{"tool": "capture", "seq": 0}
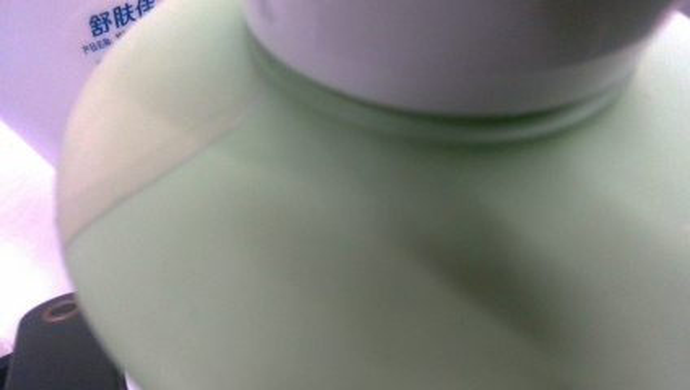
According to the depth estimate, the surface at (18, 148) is 11.4 in from the camera.
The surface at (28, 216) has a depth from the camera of 9.8 in.
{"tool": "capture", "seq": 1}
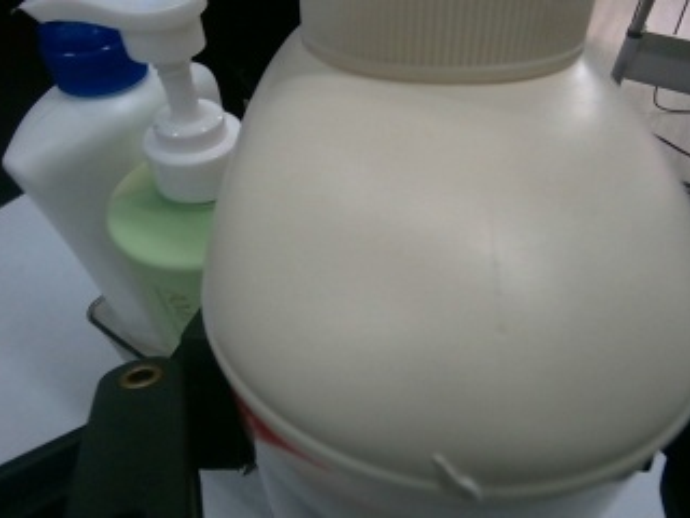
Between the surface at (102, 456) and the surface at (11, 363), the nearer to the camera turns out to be the surface at (102, 456).
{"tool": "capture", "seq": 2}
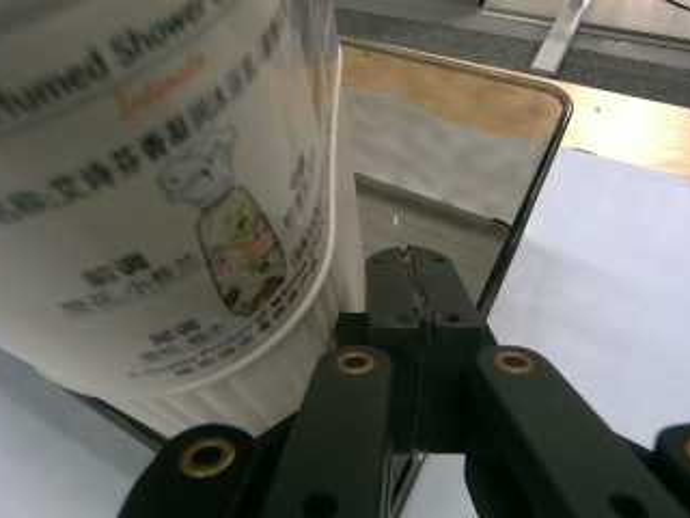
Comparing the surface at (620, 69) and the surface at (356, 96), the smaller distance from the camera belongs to the surface at (356, 96).
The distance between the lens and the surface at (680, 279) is 7.6 in.
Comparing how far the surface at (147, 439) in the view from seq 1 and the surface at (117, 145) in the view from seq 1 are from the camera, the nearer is the surface at (147, 439) in the view from seq 1.
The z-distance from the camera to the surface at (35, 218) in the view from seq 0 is 9.8 in.
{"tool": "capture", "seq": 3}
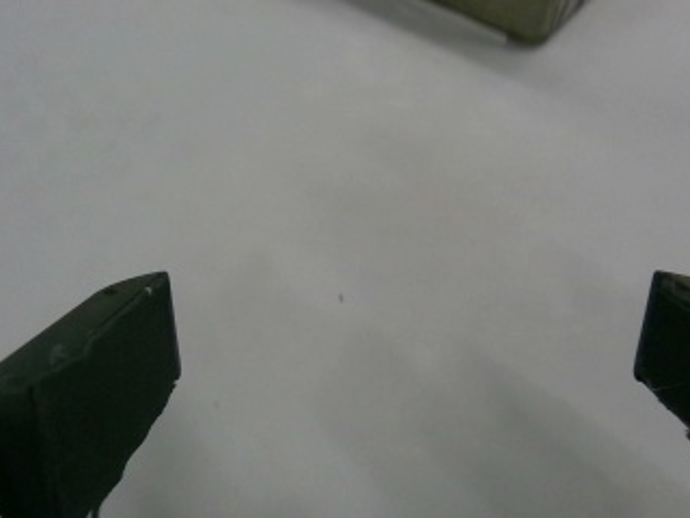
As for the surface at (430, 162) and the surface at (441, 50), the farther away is the surface at (441, 50).
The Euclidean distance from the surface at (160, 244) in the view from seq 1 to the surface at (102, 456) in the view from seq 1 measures 4.4 in.
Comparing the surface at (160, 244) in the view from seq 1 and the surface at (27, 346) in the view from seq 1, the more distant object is the surface at (27, 346) in the view from seq 1.
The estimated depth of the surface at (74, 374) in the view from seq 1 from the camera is 13.5 in.
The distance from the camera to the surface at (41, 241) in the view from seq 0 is 9.4 in.
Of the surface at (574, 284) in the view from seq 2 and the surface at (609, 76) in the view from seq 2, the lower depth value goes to the surface at (574, 284) in the view from seq 2.
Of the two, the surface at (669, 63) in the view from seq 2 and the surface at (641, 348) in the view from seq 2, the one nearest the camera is the surface at (641, 348) in the view from seq 2.
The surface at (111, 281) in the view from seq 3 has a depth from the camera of 6.0 in.
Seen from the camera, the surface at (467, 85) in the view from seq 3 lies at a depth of 7.3 in.
